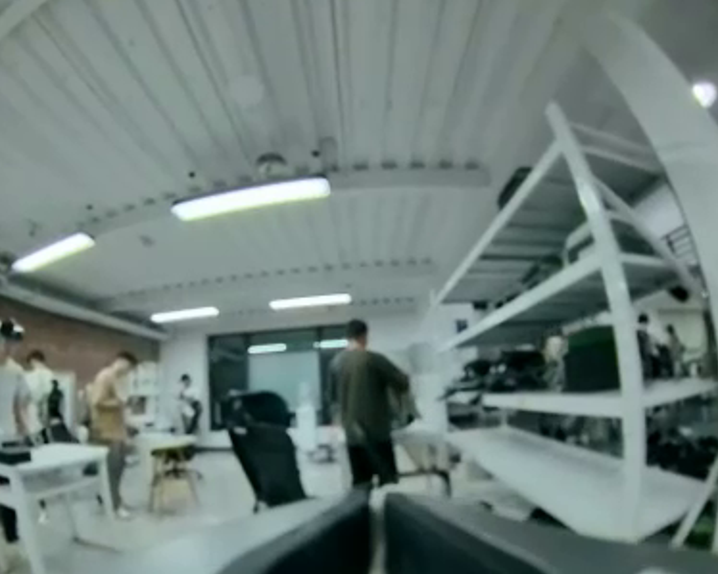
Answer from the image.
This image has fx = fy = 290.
When you look at this photo, can you tell me which of the two, pixel (237, 240) or pixel (166, 356), is positioned farther away from the camera that took it?
Answer: pixel (166, 356)
How far off is pixel (392, 166) from pixel (166, 356) (feet)? Just the number.
Answer: 16.8
Find the distance between pixel (250, 365) and pixel (156, 206). (Unit: feet) Just the number.
Answer: 10.6
Looking at this photo, what's the depth of pixel (242, 256) (feet)? Just the number.
Answer: 12.2
Pixel (242, 256) from pixel (348, 131), distance (feet)? Just the number.
Answer: 7.5
How far into the scene is pixel (156, 206), counting from the camera (feet)? Just the number.
Answer: 8.0
